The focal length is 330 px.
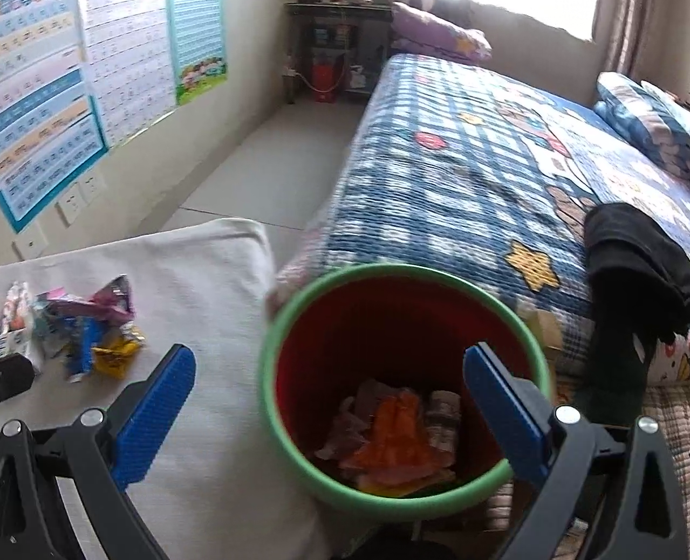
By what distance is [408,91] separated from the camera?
0.880m

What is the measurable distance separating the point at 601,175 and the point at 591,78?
1.898m

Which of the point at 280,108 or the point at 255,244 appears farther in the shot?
the point at 280,108

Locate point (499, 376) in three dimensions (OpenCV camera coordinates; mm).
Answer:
(45, 29, 86)

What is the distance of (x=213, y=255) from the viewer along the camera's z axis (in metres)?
0.434

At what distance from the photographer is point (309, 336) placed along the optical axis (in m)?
0.329

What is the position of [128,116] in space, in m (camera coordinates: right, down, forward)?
(-0.681, -0.504, 0.784)

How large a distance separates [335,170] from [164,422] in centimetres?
147.6

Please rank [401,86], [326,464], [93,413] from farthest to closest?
[401,86] → [326,464] → [93,413]

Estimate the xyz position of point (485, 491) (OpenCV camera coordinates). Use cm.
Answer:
(9.2, 14.0, 17.0)

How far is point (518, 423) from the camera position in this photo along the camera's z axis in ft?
0.237

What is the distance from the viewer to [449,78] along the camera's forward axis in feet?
3.712

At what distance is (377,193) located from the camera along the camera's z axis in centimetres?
47.0

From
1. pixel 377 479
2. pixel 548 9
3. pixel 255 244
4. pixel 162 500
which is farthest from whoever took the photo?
pixel 548 9

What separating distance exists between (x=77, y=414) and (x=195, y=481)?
162 mm

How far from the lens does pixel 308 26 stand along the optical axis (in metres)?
1.825

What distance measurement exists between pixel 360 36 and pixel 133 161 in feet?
5.958

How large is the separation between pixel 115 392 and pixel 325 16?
8.071ft

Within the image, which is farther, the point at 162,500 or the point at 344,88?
the point at 344,88

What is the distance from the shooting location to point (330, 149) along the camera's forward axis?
1.590m

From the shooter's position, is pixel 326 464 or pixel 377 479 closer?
pixel 377 479

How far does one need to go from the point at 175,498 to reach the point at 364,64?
7.936ft

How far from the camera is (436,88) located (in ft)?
3.231
